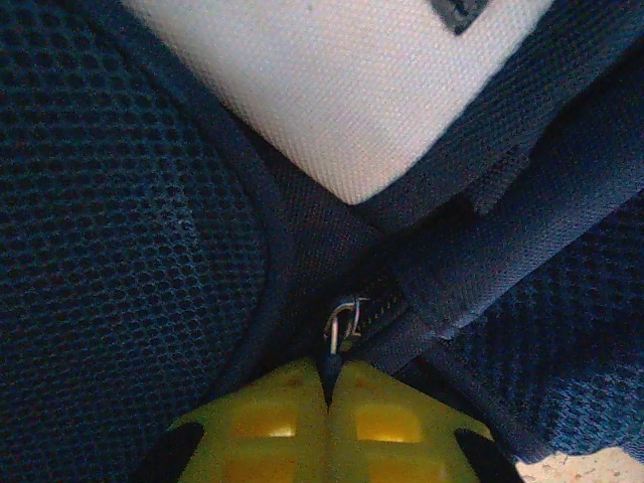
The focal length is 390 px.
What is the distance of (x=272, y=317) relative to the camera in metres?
0.090

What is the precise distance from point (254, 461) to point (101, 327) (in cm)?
4.7

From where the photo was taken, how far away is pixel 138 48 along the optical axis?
0.223ft

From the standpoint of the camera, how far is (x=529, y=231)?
83 mm

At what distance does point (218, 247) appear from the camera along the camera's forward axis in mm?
85

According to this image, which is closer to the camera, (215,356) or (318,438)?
(318,438)

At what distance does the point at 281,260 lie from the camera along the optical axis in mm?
87

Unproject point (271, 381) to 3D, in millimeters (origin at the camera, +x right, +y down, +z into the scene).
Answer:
(-10, 29, 79)

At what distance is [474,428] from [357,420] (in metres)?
0.019

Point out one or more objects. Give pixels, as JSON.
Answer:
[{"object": "small metal ring", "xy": [342, 323]}]

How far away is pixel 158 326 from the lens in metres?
0.085

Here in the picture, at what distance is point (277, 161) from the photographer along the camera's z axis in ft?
0.283

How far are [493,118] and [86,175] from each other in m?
0.083

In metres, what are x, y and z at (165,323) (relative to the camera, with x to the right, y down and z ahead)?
(-0.034, 0.018, 0.085)

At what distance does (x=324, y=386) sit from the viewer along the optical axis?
78 mm

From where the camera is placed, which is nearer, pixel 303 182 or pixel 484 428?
pixel 484 428

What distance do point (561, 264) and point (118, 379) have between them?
0.364 feet
